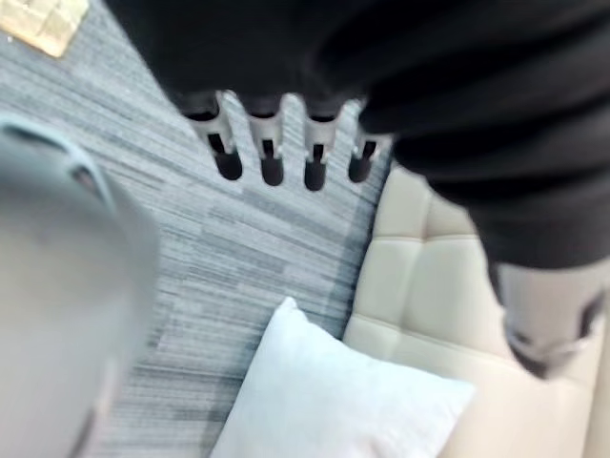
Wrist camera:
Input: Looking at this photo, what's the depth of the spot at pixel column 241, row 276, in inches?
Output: 24.0 in
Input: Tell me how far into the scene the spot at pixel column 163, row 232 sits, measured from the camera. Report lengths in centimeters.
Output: 53.2 cm
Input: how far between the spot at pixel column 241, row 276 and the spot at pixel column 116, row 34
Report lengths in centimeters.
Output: 48.0 cm
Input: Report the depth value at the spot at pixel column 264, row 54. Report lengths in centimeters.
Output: 6.8 cm
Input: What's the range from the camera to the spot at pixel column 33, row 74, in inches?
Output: 17.1 in
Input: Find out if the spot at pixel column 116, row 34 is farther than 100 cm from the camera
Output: No
